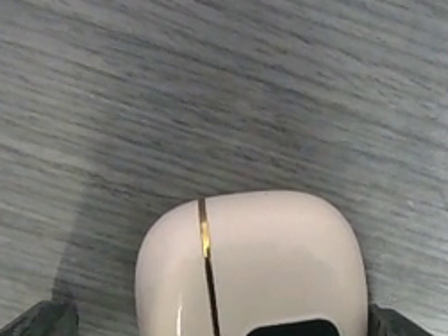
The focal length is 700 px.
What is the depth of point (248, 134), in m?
0.139
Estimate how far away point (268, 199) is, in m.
0.131
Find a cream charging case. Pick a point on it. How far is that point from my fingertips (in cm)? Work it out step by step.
Where the fingertips would meet: pixel (218, 317), depth ≈ 14.9 cm
Cream charging case: pixel (250, 320), depth ≈ 12.7 cm
Ahead = object depth - fingertip depth = 12.7 - 14.9 = -2.2 cm
Right of the fingertips ≈ 0.6 cm
Down from the fingertips ≈ -0.2 cm
Straight-line distance = √(ahead² + right² + down²) = √((-2.2)² + 0.6² + (-0.2)²) = 2.3 cm
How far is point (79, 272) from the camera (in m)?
0.148
